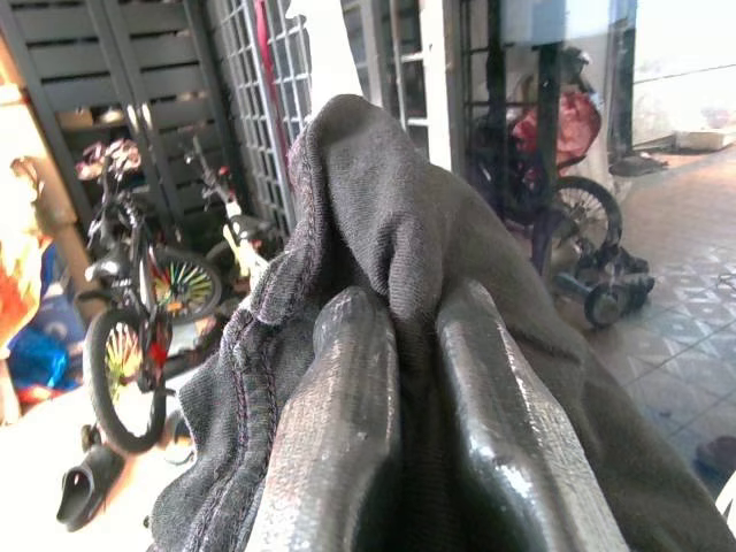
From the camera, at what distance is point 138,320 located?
1.331 m

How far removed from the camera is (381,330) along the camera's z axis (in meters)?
0.076

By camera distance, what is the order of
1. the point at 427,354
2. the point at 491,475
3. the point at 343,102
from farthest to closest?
the point at 343,102 → the point at 427,354 → the point at 491,475

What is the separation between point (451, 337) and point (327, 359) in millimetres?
20

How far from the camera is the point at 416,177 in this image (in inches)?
3.96

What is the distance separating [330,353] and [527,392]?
0.028m

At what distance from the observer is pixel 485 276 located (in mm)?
119

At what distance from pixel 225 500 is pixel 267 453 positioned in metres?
0.011

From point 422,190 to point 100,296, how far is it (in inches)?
53.56

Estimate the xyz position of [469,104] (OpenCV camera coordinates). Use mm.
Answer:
(230, -366, 1045)

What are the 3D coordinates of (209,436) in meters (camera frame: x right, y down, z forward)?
(-0.034, 0.037, 0.103)

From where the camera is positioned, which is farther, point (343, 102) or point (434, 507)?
point (343, 102)

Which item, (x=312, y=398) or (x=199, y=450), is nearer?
(x=312, y=398)

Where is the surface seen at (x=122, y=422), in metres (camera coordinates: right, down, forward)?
(-0.593, 0.374, 1.144)

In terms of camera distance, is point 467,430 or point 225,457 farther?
point 225,457

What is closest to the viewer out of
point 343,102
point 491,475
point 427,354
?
point 491,475

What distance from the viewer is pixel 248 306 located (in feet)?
0.336

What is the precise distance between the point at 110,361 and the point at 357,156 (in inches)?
49.69

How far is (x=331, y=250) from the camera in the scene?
0.340ft

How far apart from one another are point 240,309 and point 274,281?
1.1 centimetres

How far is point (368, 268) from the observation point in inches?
3.69

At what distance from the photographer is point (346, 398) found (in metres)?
0.062

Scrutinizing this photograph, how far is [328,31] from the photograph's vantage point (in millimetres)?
1099
